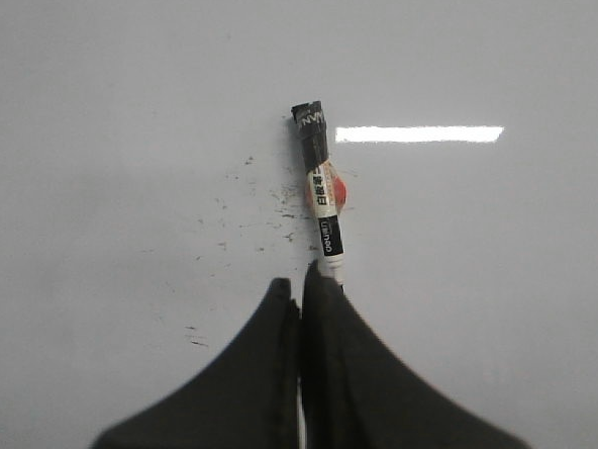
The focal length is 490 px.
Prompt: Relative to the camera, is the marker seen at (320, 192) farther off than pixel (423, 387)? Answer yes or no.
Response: yes

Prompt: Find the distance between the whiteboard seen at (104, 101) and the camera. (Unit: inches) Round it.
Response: 14

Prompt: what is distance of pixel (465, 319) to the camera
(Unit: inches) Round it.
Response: 15

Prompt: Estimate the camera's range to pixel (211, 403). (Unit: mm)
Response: 67

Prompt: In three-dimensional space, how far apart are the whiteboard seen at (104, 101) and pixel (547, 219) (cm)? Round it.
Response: 34

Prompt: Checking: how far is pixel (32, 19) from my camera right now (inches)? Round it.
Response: 14

